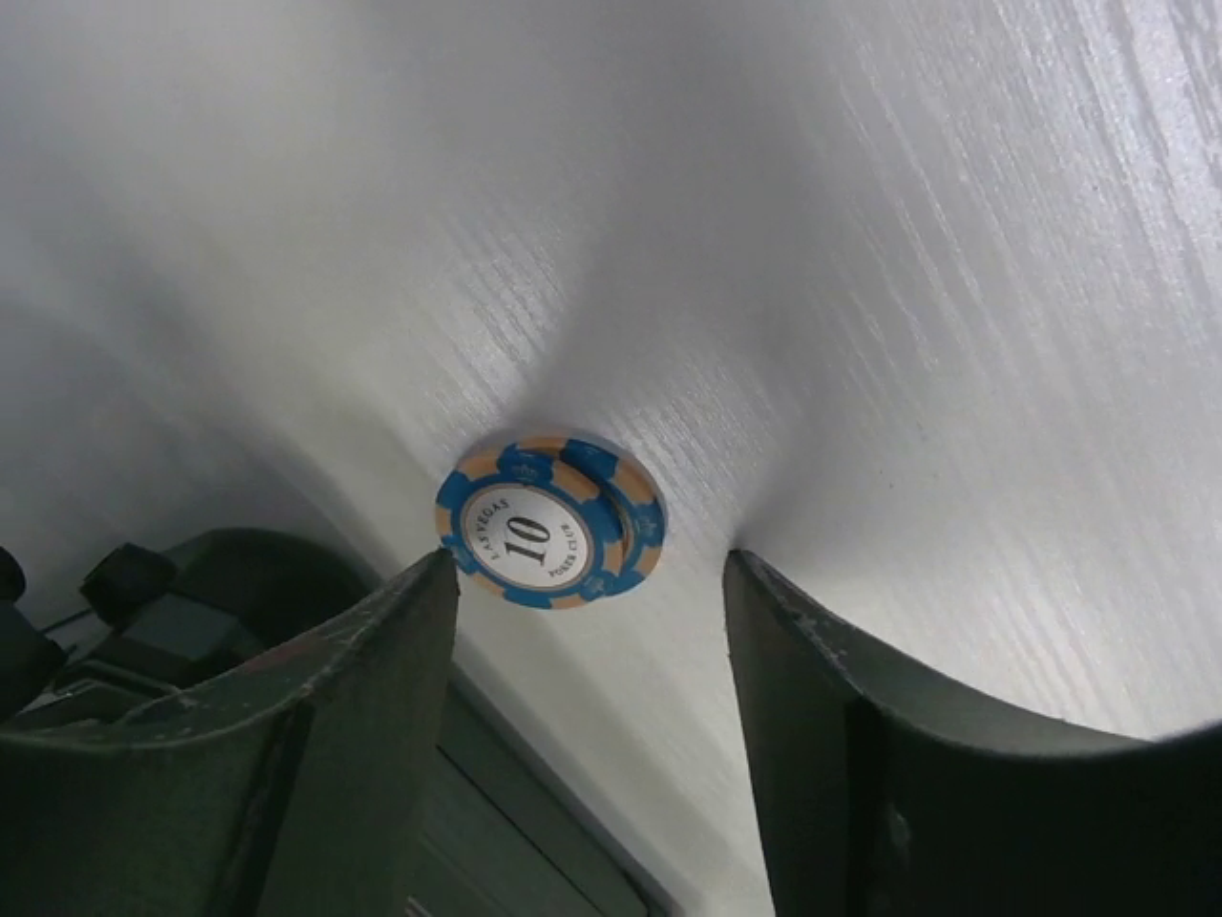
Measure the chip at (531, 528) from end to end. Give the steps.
True span ≈ 3.9 cm
Opposite edges: (449, 477), (616, 582)
Span in pixels = √((616 − 449)² + (582 − 477)²) = 197 px
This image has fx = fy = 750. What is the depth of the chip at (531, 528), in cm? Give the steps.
Depth = focal length × true span ÷ span in pixels = 750 × 3.9 ÷ 197 = 14.8 cm
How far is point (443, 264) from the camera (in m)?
0.125
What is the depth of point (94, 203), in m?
0.134
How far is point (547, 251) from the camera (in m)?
0.119
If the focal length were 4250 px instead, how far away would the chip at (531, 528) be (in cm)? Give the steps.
Depth = focal length × true span ÷ span in pixels = 4250 × 3.9 ÷ 197 = 84.1 cm
